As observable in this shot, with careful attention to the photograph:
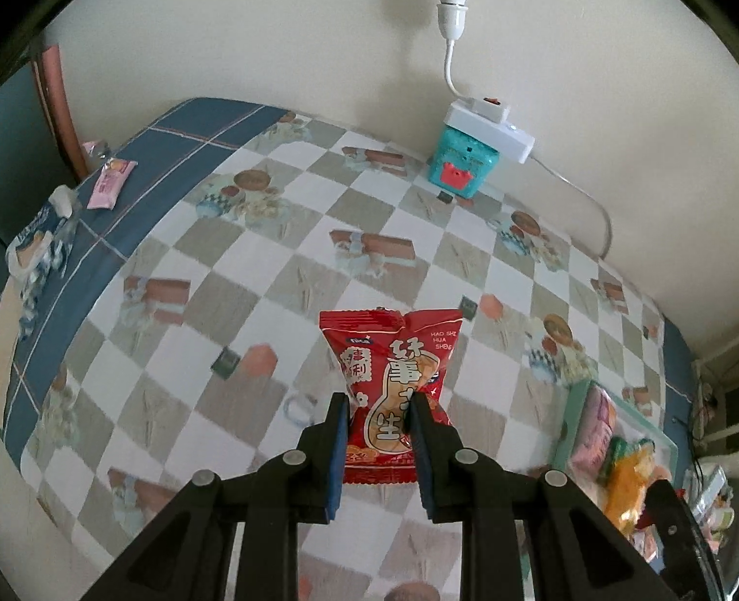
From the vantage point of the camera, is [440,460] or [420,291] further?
[420,291]

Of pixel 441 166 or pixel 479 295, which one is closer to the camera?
pixel 479 295

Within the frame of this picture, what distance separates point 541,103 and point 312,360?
422mm

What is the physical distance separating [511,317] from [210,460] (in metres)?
0.333

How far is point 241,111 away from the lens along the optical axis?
0.431m

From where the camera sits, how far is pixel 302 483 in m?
0.069

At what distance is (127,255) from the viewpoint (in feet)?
0.860

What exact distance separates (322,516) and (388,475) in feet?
0.206

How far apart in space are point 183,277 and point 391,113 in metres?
0.372

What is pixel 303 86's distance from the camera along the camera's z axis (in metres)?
0.405

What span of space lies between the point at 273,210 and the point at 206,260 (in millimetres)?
96

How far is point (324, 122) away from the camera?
1.422 ft

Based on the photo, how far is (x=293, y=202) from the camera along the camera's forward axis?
0.334 metres

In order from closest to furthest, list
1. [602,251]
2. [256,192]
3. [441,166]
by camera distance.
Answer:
[256,192] → [441,166] → [602,251]

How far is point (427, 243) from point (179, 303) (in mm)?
274

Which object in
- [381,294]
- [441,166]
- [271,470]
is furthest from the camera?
[441,166]

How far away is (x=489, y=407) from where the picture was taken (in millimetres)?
257

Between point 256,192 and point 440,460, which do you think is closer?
point 440,460

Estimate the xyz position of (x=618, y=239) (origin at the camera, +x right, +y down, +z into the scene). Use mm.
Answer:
(424, -115, 374)

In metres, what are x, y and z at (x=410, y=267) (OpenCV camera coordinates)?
(0.043, -0.036, 0.317)

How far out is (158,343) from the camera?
228mm

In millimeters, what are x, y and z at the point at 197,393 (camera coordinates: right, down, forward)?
(-148, 77, 216)

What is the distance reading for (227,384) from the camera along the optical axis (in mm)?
226
